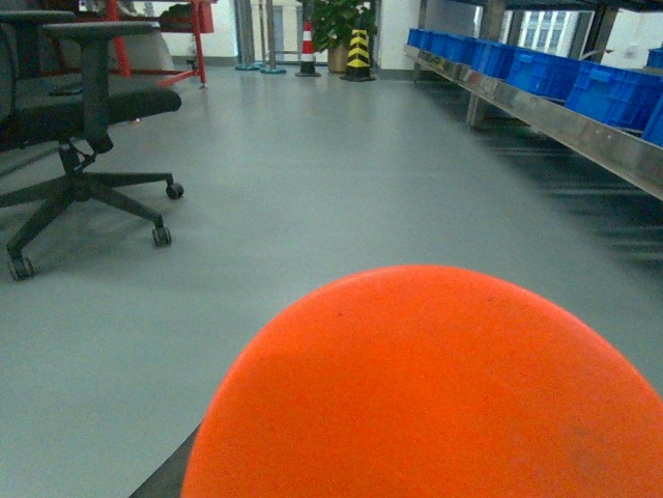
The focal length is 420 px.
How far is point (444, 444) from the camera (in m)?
0.068
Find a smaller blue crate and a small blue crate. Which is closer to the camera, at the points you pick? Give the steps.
Smaller blue crate: pixel (493, 56), depth ~ 200.1 cm
Small blue crate: pixel (544, 75), depth ~ 157.6 cm
Comparison: 157.6 < 200.1
Closer: small blue crate
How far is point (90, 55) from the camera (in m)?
1.017
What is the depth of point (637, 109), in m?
1.208
